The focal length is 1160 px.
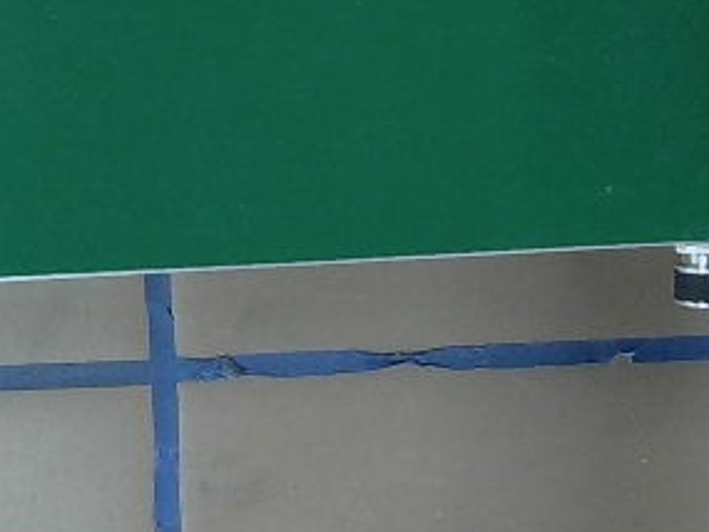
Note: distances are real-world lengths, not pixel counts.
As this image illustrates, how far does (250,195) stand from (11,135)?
7.8 cm

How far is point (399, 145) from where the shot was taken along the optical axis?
1.220ft

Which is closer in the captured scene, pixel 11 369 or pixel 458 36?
pixel 458 36

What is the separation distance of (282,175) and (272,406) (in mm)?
120

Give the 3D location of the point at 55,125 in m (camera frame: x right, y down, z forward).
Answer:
(-0.094, -0.044, 0.356)

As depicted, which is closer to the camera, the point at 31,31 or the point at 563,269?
the point at 31,31

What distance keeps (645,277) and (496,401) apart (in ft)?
0.245

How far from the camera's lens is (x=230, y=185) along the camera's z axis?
0.366 meters

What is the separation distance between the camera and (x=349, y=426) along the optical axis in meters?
0.459

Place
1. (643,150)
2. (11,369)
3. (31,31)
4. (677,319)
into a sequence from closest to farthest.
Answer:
(31,31) < (643,150) < (11,369) < (677,319)

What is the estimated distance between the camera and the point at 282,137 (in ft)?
1.203

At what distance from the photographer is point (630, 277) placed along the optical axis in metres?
0.465

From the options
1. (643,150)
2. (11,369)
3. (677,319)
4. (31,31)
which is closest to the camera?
(31,31)

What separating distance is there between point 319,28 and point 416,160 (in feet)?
0.171

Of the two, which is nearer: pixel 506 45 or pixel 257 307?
pixel 506 45

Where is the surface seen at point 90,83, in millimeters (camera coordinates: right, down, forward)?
(-83, -58, 356)

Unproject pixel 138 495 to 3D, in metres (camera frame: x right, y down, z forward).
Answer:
(-0.085, 0.091, 0.451)

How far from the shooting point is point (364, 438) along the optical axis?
0.460 meters

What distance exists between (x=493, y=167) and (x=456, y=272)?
0.085 metres

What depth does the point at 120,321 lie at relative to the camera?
440mm

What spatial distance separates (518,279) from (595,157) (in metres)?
0.089

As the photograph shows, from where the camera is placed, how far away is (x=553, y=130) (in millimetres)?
378

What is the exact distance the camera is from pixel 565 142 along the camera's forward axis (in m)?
0.379
